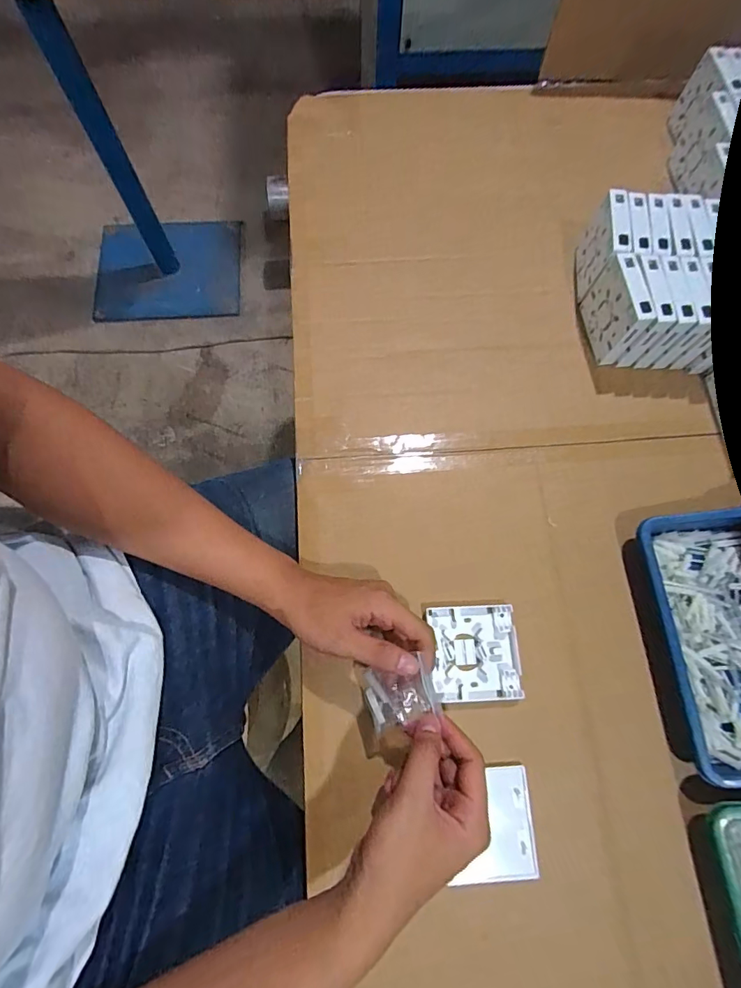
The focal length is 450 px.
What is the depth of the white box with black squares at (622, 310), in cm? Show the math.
Edge pixels: (610, 261), (638, 345)
Physical span ≈ 10.1 cm
Span in pixels = √((638 - 610)² + (345 - 261)²) = 89 px
Distance from the camera = focal length · physical span / span in pixels = 450 · 10.1 / 89 = 51.1 cm
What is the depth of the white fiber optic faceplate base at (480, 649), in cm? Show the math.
Edge pixels: (474, 605), (474, 704)
Physical span ≈ 9.7 cm
Span in pixels = 704 - 605 = 99 px
Distance from the camera = focal length · physical span / span in pixels = 450 · 9.7 / 99 = 44.1 cm
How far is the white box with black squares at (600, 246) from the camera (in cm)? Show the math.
Edge pixels: (629, 203), (576, 297)
Physical span ≈ 12.8 cm
Span in pixels = √((629 - 576)² + (297 - 203)²) = 108 px
Distance from the camera = focal length · physical span / span in pixels = 450 · 12.8 / 108 = 53.3 cm
